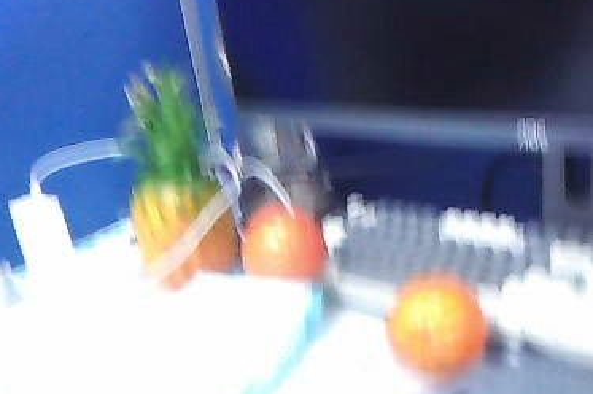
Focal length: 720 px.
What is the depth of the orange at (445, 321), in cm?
53.8
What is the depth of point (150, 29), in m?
0.862
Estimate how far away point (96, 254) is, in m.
0.772
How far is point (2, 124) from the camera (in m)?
0.738
